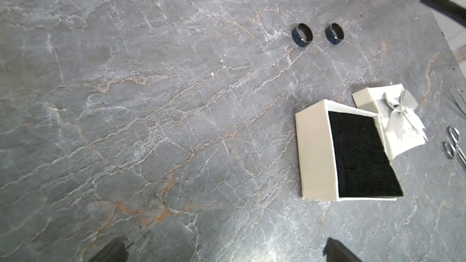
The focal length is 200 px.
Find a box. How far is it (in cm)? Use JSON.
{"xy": [316, 147], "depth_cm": 15.7}
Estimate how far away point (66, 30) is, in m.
0.123
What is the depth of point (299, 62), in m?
0.203
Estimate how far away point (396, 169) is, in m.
0.229
